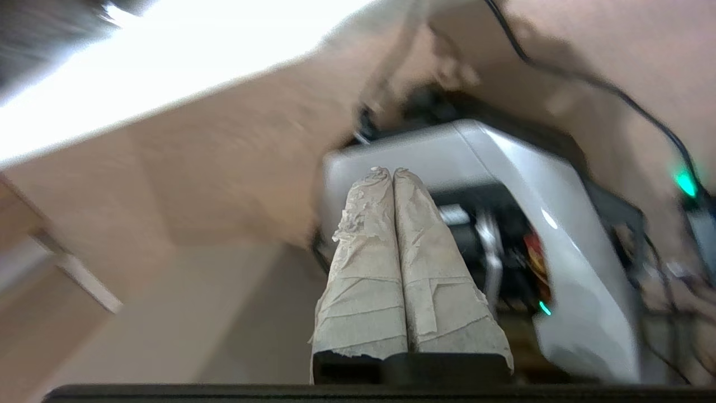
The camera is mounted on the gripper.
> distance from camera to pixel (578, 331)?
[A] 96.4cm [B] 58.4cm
B
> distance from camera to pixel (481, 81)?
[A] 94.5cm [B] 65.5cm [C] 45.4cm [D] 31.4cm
B
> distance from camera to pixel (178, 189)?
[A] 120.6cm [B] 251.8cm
A
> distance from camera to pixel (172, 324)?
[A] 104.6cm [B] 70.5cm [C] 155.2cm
A
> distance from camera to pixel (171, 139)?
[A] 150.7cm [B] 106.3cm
B
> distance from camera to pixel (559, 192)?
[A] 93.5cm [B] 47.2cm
B
